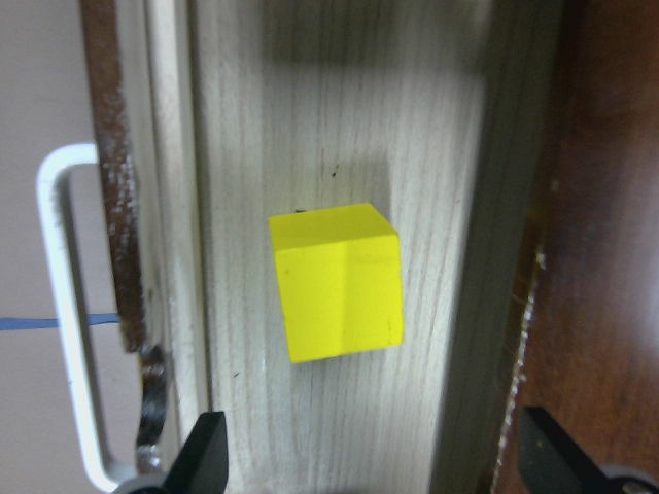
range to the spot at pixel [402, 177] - 8.9 in
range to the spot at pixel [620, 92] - 5.5 in
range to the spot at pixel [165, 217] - 7.0 in
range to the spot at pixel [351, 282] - 7.4 in
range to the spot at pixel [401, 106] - 8.5 in
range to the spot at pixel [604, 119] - 5.6 in
